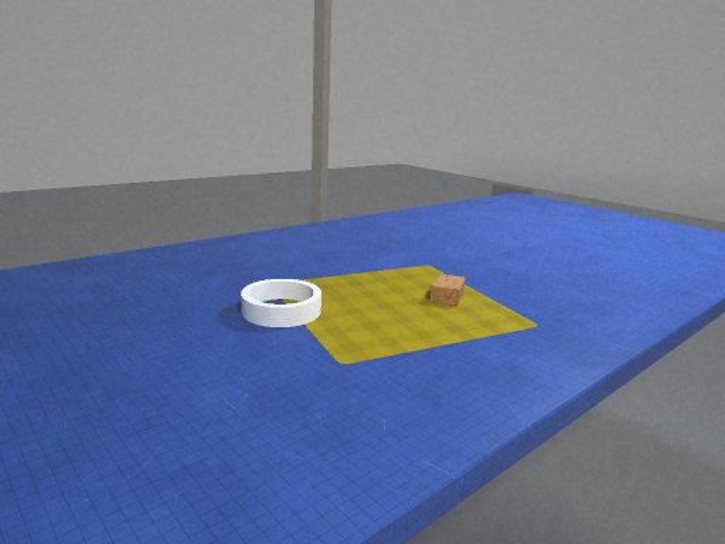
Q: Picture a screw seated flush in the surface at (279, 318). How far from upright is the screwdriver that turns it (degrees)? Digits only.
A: 90
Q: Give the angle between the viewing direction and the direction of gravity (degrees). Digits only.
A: 71
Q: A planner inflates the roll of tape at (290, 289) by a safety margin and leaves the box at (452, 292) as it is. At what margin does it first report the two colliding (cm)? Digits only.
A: 14.3
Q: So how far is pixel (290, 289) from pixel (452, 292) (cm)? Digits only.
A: 20.3
